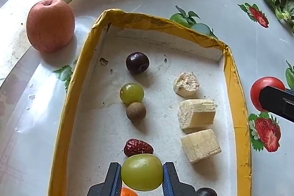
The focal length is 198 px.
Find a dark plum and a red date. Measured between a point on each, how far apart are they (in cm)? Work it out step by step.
Dark plum: at (137, 63), depth ≈ 22.8 cm
Red date: at (138, 148), depth ≈ 19.1 cm
Gap across the image ≈ 9.3 cm
Depth gap = 22.8 - 19.1 = 3.7 cm
Straight-line distance = √(gap across the image² + depth gap²) = √(9.3² + 3.7²) = 10.0 cm
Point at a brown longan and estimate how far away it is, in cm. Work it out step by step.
Location: (136, 111)
Edges: (127, 117), (144, 106)
Size in the image = √((144 - 127)² + (117 - 106)²) = 20 px
Physical size ≈ 2.1 cm
Distance from the camera = focal length · physical size / size in the image = 198 · 2.1 / 20 = 20.8 cm
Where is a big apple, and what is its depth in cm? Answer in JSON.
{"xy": [50, 25], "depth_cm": 20.2}
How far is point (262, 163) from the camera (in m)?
0.233
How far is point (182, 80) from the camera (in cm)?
23.8
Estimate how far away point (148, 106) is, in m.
0.232
